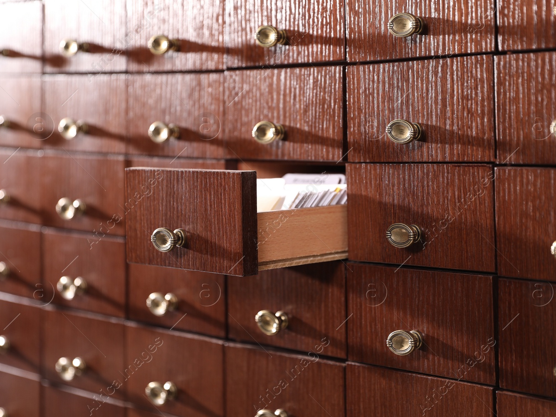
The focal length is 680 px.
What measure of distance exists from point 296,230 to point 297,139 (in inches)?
8.1

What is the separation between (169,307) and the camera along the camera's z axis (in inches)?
54.8

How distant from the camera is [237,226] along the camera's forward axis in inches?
40.1

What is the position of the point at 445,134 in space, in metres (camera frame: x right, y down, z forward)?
(0.27, -0.12, 1.10)

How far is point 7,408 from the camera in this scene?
5.64ft

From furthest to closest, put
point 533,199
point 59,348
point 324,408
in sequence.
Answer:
point 59,348 → point 324,408 → point 533,199

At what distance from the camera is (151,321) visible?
1.46 m

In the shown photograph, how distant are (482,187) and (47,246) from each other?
1.01m

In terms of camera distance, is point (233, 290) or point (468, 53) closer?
point (468, 53)

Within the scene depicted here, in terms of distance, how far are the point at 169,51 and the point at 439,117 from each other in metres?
0.57

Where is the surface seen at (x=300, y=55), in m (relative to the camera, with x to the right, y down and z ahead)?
(0.04, -0.27, 1.23)

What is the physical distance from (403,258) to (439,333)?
137 millimetres

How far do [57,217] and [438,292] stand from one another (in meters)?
0.90

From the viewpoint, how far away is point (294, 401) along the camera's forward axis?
1.29 metres

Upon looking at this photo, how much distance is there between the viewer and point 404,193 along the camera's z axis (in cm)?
114

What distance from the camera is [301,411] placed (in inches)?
50.4

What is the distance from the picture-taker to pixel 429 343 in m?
1.14

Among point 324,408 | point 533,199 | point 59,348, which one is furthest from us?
point 59,348

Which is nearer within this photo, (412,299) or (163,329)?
(412,299)

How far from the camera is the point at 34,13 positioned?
1.57 metres

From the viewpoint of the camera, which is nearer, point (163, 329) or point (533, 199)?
point (533, 199)

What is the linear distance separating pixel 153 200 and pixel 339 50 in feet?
1.36

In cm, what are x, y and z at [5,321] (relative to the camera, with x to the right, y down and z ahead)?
(-67, 28, 170)
